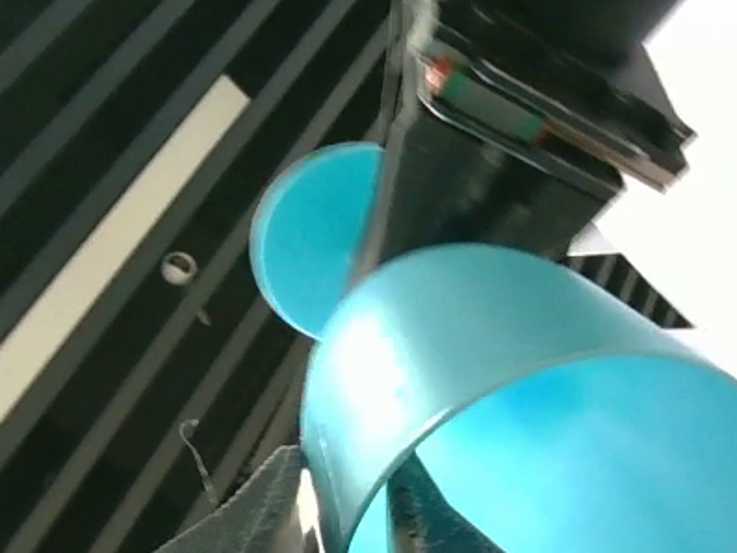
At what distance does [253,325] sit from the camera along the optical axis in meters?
1.877

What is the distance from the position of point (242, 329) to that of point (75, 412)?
452mm

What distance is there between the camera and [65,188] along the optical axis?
5.407ft

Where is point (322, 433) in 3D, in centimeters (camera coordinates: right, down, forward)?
(-0.9, 3.0, 13.8)

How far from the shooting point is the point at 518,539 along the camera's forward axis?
180 millimetres

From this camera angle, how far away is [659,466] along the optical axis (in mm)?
169

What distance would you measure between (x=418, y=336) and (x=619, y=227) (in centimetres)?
79.4

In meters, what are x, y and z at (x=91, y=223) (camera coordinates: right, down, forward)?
(-0.623, -0.116, 1.660)

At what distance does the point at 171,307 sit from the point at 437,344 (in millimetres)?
1717

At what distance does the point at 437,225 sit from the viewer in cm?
19.2

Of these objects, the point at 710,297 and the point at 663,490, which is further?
the point at 710,297

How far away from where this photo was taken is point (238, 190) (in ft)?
6.299

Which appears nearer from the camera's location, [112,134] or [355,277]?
[355,277]

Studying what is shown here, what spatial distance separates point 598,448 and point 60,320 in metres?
1.582

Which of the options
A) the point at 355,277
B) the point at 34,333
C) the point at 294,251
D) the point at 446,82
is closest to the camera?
the point at 446,82

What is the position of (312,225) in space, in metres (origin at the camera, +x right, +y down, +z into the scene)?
(-0.019, -0.017, 0.248)

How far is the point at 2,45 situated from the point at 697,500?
178.0cm

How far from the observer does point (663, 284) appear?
0.912 meters

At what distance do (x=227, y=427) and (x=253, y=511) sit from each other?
1769mm

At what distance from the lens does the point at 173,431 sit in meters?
1.720

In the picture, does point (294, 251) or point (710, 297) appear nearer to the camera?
point (294, 251)

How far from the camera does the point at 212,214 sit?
1868 millimetres

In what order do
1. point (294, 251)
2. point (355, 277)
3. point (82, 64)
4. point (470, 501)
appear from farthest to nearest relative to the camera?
point (82, 64)
point (294, 251)
point (355, 277)
point (470, 501)
